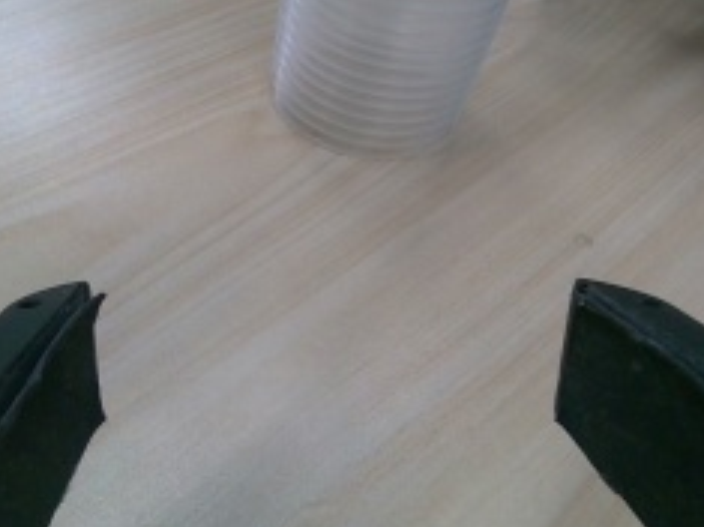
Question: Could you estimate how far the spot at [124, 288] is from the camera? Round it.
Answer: 0.17 m

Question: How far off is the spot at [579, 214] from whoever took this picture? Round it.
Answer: 0.23 m

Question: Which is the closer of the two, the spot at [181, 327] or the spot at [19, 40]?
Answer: the spot at [181, 327]

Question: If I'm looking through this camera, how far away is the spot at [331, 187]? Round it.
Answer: 0.21 m

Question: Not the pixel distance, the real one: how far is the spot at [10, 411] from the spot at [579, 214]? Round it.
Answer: 0.20 m

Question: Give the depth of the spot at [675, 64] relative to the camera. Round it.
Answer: 0.31 m

